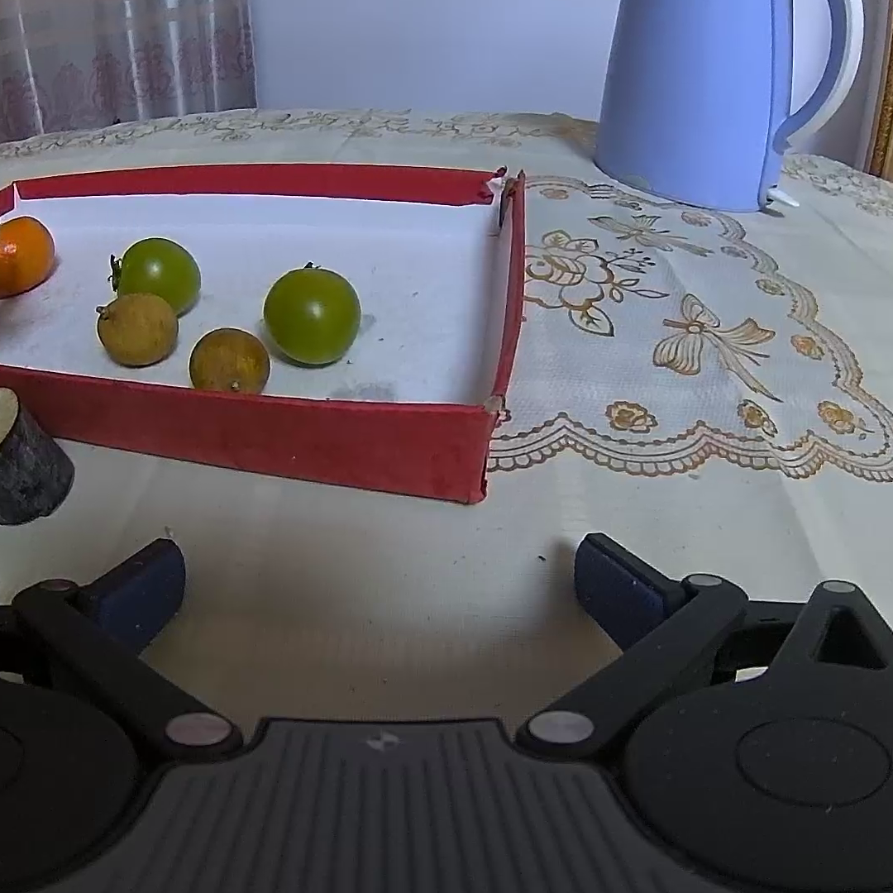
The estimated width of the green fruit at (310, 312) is 1.4 inches.
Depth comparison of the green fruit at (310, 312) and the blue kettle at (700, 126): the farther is the blue kettle.
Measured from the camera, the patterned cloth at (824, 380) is 8.7 inches away.
